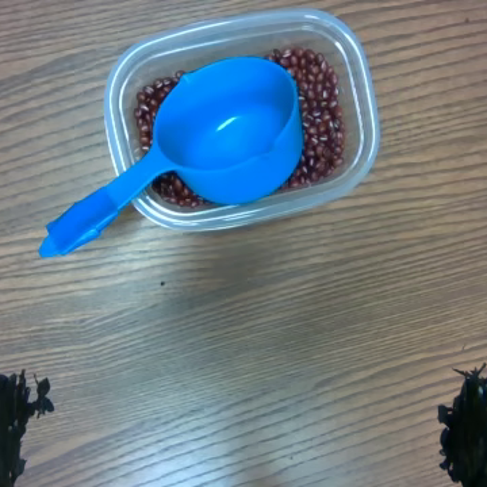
fingertip line-up move for the blue scoop at pixel x=227, y=122 (m; positive means left and up): [0.01, 0.02]
the blue scoop at pixel x=227, y=122 distance along gripper axis (m): 0.24
